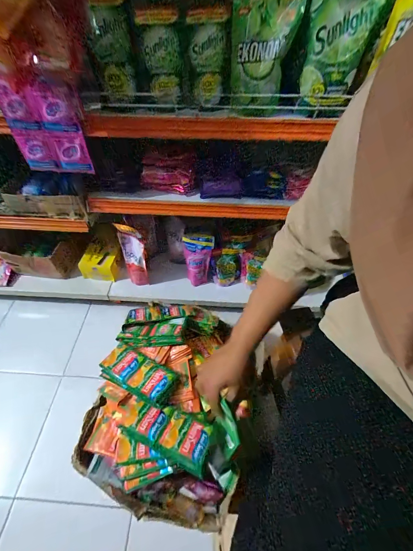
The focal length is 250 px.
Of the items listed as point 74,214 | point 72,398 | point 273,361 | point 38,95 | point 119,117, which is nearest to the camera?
point 38,95

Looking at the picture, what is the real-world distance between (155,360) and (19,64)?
0.592 m

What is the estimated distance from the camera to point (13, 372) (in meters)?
0.824

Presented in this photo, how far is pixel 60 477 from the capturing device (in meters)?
0.663

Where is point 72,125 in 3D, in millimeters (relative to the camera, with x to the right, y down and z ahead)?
(-282, -316, 532)

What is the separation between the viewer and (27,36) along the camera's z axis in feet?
1.124

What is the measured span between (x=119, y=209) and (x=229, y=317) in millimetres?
582

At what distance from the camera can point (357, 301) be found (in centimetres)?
33.6

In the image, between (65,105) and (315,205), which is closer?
(315,205)

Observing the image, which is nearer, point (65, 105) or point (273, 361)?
point (65, 105)

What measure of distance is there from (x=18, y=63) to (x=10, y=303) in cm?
85.2

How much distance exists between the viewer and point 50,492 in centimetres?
64.2

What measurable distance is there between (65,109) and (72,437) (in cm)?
84.1

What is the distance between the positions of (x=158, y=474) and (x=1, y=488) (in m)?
0.534

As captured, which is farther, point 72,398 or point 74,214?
point 72,398

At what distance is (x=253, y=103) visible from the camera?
1.601ft

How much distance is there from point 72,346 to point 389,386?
0.901 metres

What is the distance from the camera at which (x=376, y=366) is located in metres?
0.298

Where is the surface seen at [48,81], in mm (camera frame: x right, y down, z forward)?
(-276, -340, 442)

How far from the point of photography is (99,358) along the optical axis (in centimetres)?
86.2

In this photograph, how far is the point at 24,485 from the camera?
2.121ft

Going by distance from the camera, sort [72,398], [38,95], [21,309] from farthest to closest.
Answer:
[21,309], [72,398], [38,95]

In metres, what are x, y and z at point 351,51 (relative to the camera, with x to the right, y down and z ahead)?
(0.257, -0.399, 0.454)
